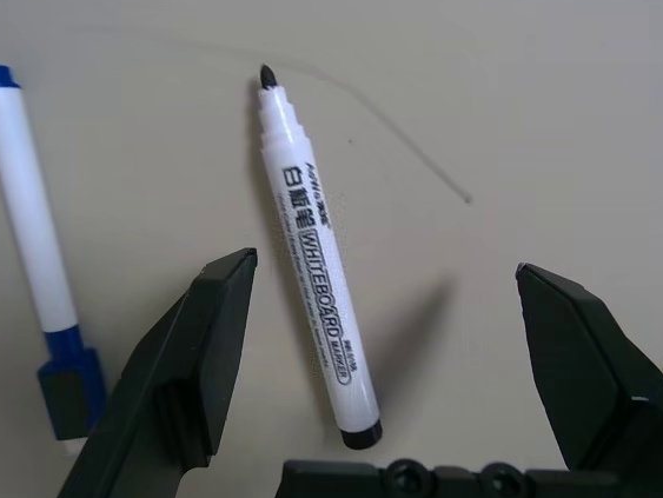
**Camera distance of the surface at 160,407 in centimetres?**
8 cm

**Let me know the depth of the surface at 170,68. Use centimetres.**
13 cm

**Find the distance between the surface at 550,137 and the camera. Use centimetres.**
14 cm

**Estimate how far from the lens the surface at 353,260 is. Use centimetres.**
15 cm

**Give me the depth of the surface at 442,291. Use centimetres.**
15 cm

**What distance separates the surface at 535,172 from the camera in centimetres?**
15 cm

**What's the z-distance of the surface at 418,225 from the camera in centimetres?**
15 cm

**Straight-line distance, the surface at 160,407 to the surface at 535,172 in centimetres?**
13 cm

